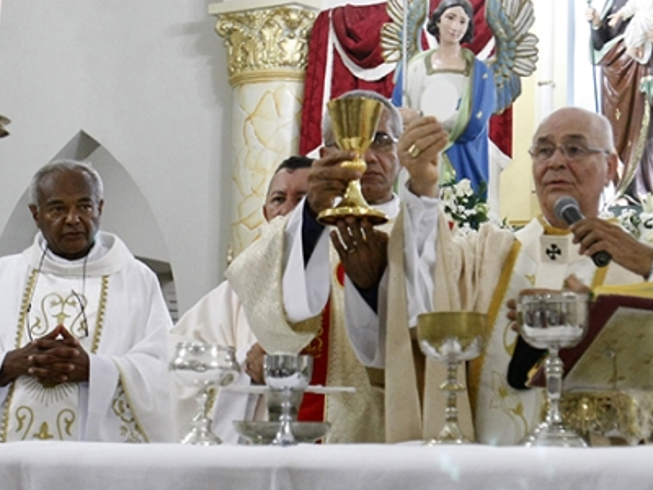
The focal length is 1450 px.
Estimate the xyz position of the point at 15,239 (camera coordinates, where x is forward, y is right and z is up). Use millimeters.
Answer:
(12561, -2623, 55)

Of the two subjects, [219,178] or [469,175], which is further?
[219,178]

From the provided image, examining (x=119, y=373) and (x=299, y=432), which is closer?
(x=299, y=432)

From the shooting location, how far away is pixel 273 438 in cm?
294

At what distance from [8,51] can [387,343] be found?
9602 millimetres

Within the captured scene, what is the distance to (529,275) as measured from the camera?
12.5 feet

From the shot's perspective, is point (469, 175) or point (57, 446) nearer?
point (57, 446)

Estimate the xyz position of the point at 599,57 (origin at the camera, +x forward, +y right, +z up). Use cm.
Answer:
(882, 168, 115)

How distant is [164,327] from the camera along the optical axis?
18.2 feet

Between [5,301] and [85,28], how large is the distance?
277 inches

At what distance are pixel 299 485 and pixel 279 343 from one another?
1.48 meters

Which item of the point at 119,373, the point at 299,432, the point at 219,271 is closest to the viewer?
the point at 299,432

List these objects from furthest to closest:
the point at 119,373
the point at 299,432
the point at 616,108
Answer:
the point at 616,108
the point at 119,373
the point at 299,432

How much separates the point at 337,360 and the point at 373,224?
2.95ft

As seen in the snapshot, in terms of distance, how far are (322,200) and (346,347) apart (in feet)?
2.42

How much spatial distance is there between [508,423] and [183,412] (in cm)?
187

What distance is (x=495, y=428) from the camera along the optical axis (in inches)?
145

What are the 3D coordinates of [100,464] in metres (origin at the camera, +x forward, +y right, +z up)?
(2.47, -0.37, -0.36)

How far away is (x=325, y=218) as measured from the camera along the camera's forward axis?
10.2 feet

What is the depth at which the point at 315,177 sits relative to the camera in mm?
3373

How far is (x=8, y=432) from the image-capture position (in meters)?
5.10

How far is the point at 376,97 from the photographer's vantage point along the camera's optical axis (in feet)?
10.3

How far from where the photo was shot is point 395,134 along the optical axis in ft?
13.1
